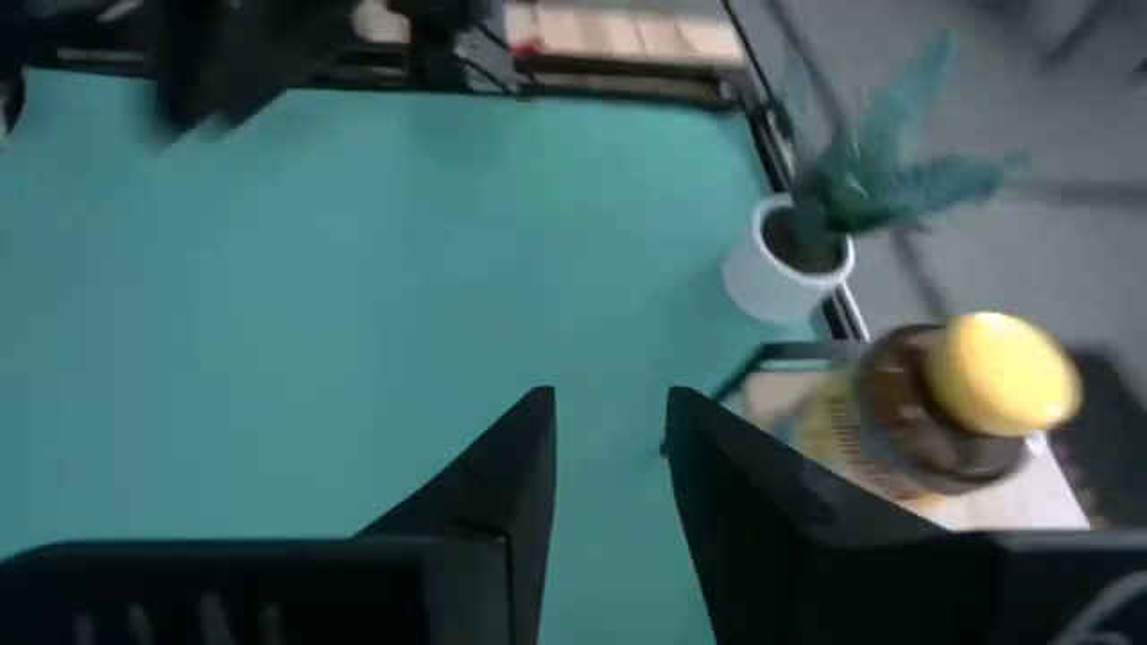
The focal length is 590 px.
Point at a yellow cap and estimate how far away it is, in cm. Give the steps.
Position in the image: (948, 404)
Opposite edges: (1002, 314), (1002, 436)
Size in the image = 436 - 314 = 122 px
True size: about 4.4 cm
Depth = focal length * true size / size in the image = 590 * 4.4 / 122 = 21.3 cm
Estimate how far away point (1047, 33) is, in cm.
277.4
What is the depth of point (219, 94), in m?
0.205
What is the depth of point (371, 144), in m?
0.586
